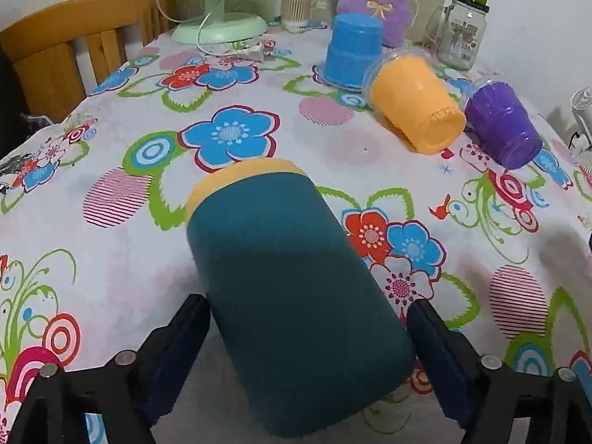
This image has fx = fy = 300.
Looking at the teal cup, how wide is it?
Roughly 5.9 cm.

